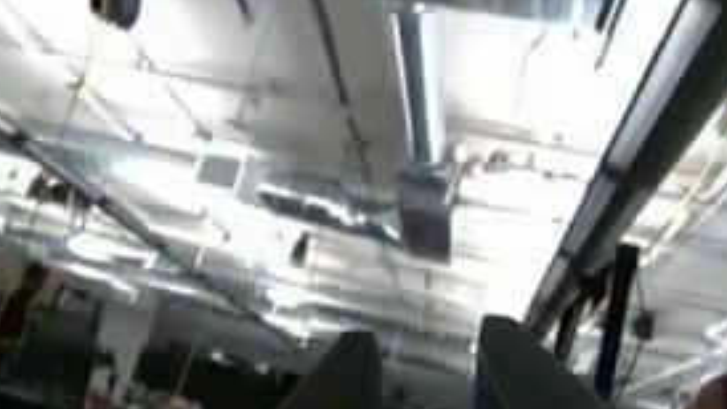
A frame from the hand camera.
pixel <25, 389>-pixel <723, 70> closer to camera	Pixel <723, 70>.
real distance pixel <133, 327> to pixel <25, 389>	2.6 ft.
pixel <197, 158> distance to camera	18.5 ft.
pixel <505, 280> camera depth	18.5 ft.
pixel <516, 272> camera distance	18.4 ft.
